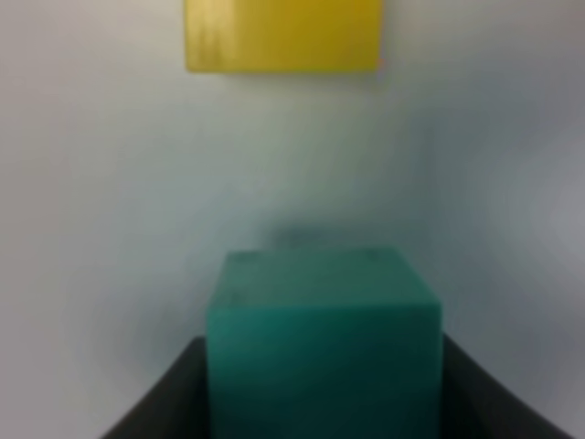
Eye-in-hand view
Q: Which one's further back, the teal cube seen at [322, 339] or the spot at [434, 199]?
A: the spot at [434, 199]
Q: Please compare the spot at [472, 316] and the spot at [509, 401] and say which is nearer to the camera.
A: the spot at [509, 401]
Q: the spot at [275, 214] further than 36 centimetres from cam
A: no
Q: What's the z-distance of the spot at [553, 295] from the camera? Give it in cm.
A: about 17.5 centimetres
Q: ok so the spot at [502, 403] and the spot at [81, 253], which one is further away from the camera in this shot
A: the spot at [81, 253]
